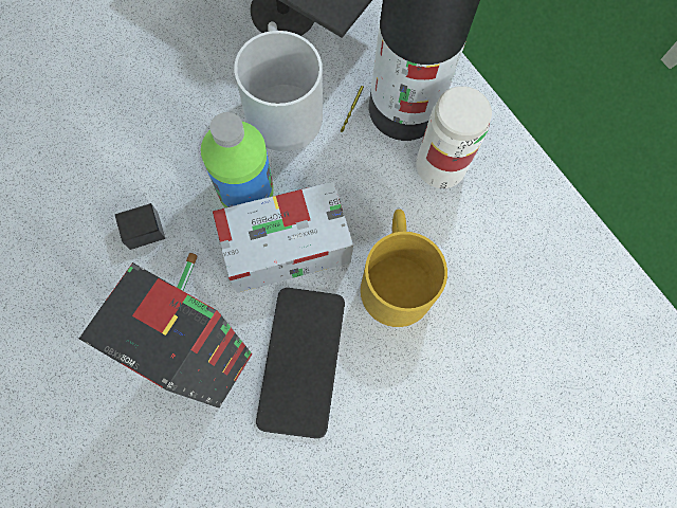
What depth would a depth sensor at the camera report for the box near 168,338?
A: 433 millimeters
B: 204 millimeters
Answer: A
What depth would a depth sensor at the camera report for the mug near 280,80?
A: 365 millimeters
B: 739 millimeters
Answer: B
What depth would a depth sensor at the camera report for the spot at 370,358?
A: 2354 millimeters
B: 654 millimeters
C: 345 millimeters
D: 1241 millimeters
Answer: B
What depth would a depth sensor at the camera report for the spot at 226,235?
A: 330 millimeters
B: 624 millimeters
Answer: B
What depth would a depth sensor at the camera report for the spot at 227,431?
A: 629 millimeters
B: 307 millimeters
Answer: A
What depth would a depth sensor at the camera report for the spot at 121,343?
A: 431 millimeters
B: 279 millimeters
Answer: A
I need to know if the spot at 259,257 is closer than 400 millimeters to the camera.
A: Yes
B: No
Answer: B
